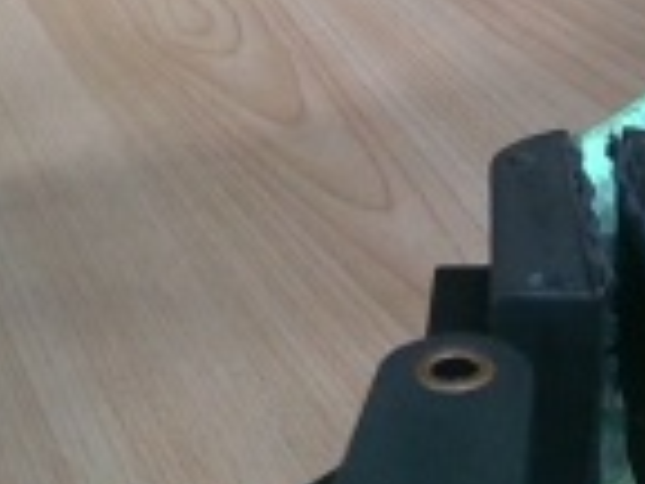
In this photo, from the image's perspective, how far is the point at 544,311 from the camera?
76 millimetres

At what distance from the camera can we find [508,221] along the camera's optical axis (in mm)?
88

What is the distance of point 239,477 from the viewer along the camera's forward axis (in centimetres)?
18.1

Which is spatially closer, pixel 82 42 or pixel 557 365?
pixel 557 365

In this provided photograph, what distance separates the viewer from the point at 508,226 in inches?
3.44

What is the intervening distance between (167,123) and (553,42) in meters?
0.099

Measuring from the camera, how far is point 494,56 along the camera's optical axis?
9.52 inches

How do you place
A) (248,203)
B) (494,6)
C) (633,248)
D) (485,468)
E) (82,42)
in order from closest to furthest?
(485,468)
(633,248)
(248,203)
(494,6)
(82,42)

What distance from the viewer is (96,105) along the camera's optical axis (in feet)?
0.867

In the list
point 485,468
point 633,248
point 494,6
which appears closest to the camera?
point 485,468

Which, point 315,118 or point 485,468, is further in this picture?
point 315,118

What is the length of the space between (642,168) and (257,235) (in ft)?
0.440

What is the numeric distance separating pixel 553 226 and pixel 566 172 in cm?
1.2

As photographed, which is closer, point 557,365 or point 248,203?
point 557,365

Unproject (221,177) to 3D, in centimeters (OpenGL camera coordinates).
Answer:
(-2.2, 1.6, -23.5)

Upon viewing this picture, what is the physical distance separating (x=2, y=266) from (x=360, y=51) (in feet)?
0.324

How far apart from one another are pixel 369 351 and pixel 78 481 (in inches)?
2.22

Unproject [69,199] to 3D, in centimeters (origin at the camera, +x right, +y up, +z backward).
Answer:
(-5.7, 1.1, -24.3)

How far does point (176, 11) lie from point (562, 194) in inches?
8.43

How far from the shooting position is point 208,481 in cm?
18.3

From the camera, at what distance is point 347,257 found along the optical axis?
0.687 feet

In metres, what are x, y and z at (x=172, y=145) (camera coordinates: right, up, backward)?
(-0.035, 0.024, -0.246)

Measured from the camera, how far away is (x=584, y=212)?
3.50 inches
